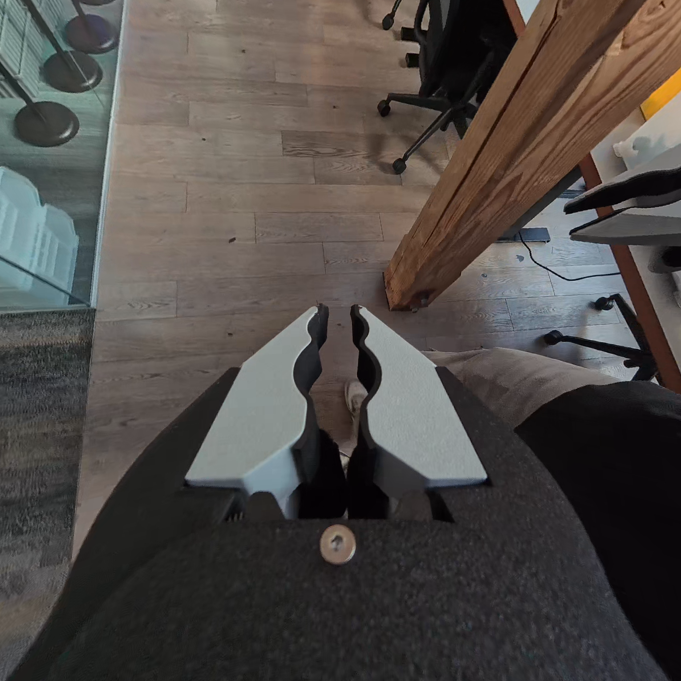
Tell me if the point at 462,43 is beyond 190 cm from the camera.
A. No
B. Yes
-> A.
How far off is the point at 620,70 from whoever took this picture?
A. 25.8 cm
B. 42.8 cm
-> B.
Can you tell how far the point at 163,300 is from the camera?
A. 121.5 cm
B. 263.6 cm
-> A.
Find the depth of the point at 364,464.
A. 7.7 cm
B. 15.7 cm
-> A.
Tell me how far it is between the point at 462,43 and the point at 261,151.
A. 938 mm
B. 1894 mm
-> A.
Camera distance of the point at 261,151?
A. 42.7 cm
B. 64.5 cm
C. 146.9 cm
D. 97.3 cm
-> C.
